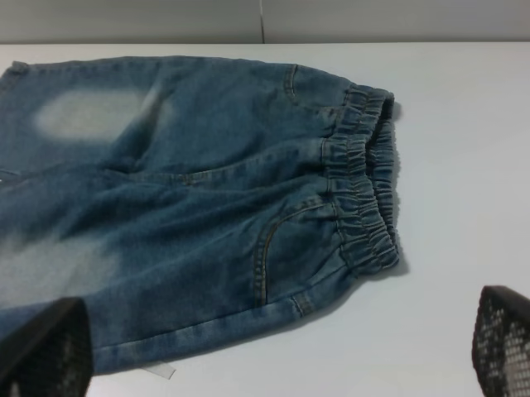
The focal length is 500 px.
the elastic waistband at (365, 182) horizontal side vs hand ... right
